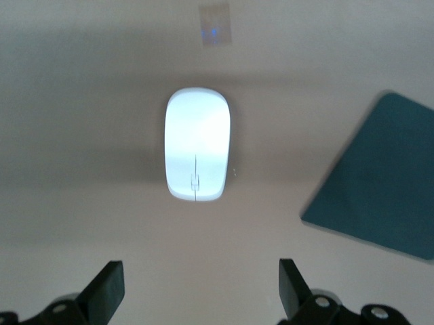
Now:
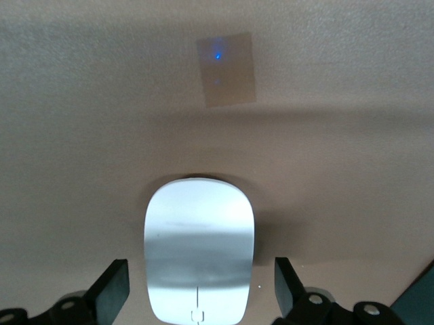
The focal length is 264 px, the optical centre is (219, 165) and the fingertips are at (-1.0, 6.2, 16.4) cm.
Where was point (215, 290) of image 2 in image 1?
[207, 158]
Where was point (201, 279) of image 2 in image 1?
[198, 151]
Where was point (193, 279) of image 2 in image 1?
[194, 150]
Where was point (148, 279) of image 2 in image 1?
[165, 158]
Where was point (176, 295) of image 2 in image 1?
[182, 159]
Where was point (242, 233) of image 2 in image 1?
[223, 124]
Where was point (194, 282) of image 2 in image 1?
[194, 152]
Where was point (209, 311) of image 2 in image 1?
[202, 175]
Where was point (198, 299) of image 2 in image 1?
[196, 164]
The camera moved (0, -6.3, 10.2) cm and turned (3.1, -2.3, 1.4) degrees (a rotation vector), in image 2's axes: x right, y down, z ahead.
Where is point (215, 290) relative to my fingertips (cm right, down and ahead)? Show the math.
Match in image 1: (207, 158)
Lens distortion: small
Without the rotation = (207, 158) rotated by (-3.1, 2.3, -1.4) degrees = (218, 172)
Shift in y = 172 − 290 = -118 px
Pixels from centre = 172 − 165 = 7 px
Depth = (focal length × move down − pixels from centre × move ahead) / shift = (264 × (-6.3) − 7 × 10.2) / (-118) = (-1663.2 − 71.4) / (-118) = -1734.6 / (-118) = 14.7 cm
Right of the camera = (x − centre x) × depth / focal length = (215 − 219) × 14.7 / 264 = -0.2 cm
Down from the camera = (y − centre y) × depth / focal length = (290 − 165) × 14.7 / 264 = 7.0 cm
Offset = (right, down, depth) − fingertips = (-0.2, 7.0, 14.7) − (-1.0, 6.2, 16.4) = (0.8, 0.8, -1.7) cm
Would closing now pinch that exact spot? yes
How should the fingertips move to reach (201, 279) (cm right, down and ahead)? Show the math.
Match in image 1: (198, 151)
Lens distortion: small
Without the rotation = (198, 151) rotated by (-3.1, 2.3, -1.4) degrees = (208, 166)
Shift in y = 166 − 279 = -113 px
Pixels from centre = 166 − 165 = 1 px
Depth = (focal length × move down − pixels from centre × move ahead) / shift = (264 × (-6.3) − 1 × 10.2) / (-113) = (-1663.2 − 10.2) / (-113) = -1673.4 / (-113) = 14.8 cm
Right of the camera = (x − centre x) × depth / focal length = (201 − 219) × 14.8 / 264 = -1.0 cm
Down from the camera = (y − centre y) × depth / focal length = (279 − 165) × 14.8 / 264 = 6.4 cm
Offset = (right, down, depth) − fingertips = (-1.0, 6.4, 14.8) − (-1.0, 6.2, 16.4) = (0.0, 0.2, -1.6) cm
Would closing now pinch that exact spot? yes
